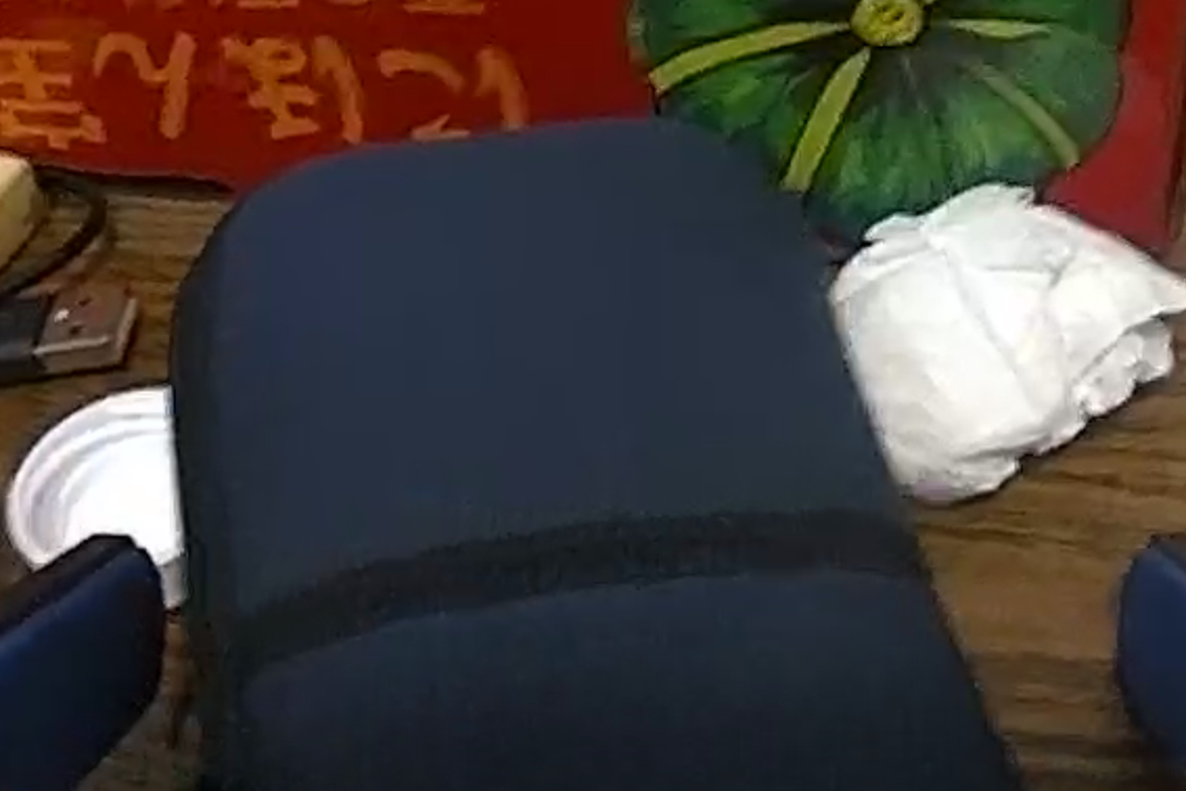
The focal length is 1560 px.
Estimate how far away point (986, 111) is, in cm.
18.4
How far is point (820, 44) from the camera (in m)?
0.184
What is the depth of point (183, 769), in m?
0.146
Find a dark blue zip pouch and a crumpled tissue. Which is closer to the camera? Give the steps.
Dark blue zip pouch: at (567, 517), depth ≈ 12.3 cm
Crumpled tissue: at (1007, 329), depth ≈ 16.7 cm
Compare the depths: 12.3 < 16.7
Closer to the camera: dark blue zip pouch
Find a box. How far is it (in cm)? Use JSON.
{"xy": [337, 15], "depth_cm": 19.8}
